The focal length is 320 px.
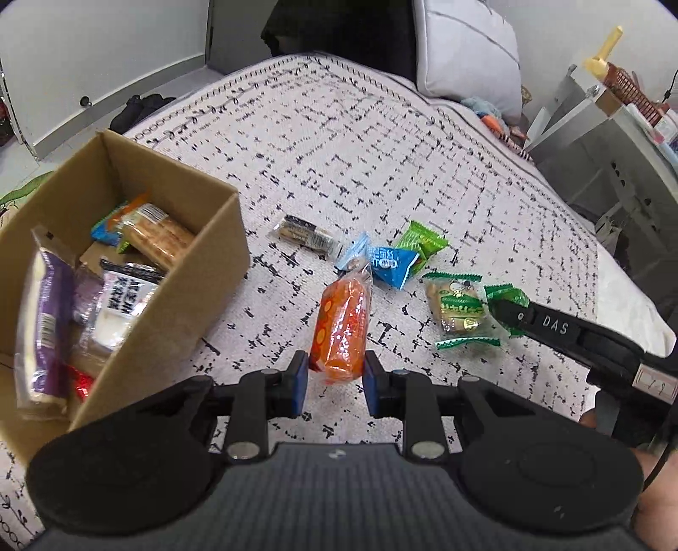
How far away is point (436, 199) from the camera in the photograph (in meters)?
0.36

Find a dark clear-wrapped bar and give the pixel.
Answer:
(305, 234)

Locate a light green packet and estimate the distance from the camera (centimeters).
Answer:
[423, 243], 28.6 centimeters

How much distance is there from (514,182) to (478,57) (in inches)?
11.04

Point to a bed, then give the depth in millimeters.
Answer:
(381,140), 392 millimeters

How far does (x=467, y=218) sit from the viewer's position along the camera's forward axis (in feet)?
1.18

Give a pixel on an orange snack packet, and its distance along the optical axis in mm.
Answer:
(341, 326), 143 mm

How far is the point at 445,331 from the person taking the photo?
27.0 centimetres

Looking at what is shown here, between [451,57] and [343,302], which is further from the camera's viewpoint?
[451,57]

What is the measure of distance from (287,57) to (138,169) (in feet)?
1.29

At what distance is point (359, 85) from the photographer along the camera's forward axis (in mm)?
451

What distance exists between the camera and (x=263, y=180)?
310 millimetres

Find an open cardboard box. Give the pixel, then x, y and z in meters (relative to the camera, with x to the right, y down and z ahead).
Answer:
[182, 305], at (-0.087, 0.013, 0.165)

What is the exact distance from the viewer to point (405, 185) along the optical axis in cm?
35.4

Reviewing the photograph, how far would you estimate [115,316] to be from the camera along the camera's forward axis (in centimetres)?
18.4

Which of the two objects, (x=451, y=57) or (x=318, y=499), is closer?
(x=318, y=499)

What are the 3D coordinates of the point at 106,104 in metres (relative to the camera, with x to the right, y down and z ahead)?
(-0.949, -0.742, 0.889)

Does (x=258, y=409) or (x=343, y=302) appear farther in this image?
(x=343, y=302)

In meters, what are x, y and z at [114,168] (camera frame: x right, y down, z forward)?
(-0.192, -0.100, 0.212)

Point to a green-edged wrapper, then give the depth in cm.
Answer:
(458, 307), 26.6 cm

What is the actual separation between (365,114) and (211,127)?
218 mm

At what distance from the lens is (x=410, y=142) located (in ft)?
1.33

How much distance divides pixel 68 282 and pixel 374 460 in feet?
0.83
